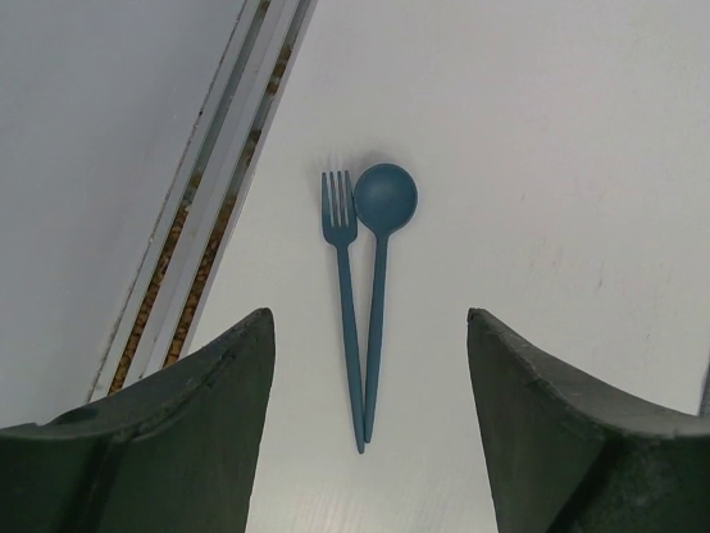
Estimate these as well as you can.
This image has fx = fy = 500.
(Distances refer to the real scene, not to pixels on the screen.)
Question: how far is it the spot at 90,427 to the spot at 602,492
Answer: Roughly 6.7 centimeters.

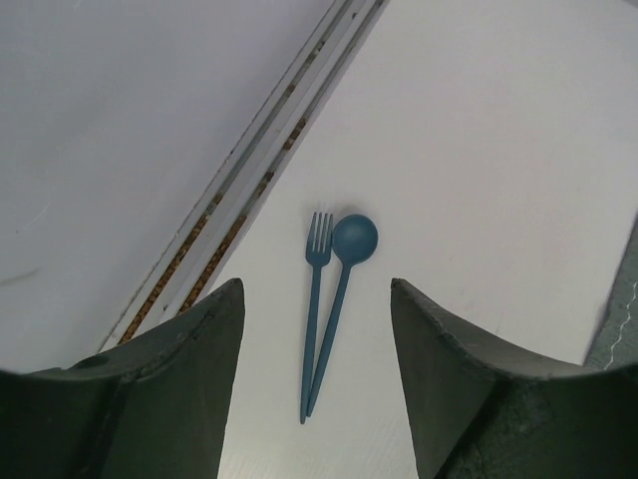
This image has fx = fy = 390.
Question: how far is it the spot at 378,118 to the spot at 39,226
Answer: Roughly 30.7 centimeters.

